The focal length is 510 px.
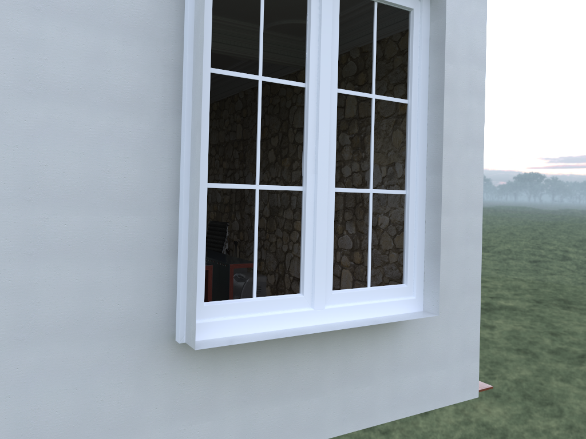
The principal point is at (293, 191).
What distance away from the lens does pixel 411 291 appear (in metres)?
3.05

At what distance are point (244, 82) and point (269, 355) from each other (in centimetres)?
475

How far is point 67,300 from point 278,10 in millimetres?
3193

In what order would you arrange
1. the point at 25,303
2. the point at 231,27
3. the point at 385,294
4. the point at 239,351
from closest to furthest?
the point at 25,303, the point at 239,351, the point at 385,294, the point at 231,27

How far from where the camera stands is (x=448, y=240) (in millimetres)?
3388

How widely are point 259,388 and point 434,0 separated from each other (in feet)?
8.07

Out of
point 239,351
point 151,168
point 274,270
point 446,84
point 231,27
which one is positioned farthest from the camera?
point 274,270

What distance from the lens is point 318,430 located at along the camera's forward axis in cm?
285

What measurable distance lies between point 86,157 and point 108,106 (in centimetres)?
25

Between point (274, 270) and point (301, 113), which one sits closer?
point (301, 113)

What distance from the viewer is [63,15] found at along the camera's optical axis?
7.08 ft

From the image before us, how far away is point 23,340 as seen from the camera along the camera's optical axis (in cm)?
209

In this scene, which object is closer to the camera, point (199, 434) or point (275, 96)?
point (199, 434)

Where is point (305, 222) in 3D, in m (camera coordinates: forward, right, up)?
(2.66, 0.06, -0.16)

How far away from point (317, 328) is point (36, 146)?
1575 mm

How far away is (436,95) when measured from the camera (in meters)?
3.03

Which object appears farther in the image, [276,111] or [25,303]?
[276,111]

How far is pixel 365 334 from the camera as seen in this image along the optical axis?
3.02 m

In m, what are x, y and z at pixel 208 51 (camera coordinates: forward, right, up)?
(2.37, -0.40, 0.66)

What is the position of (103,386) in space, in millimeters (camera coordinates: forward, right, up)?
(2253, -841, -870)

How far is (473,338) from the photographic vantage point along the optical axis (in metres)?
3.52

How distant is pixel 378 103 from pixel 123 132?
2.75 metres

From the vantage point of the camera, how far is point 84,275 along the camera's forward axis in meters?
2.21
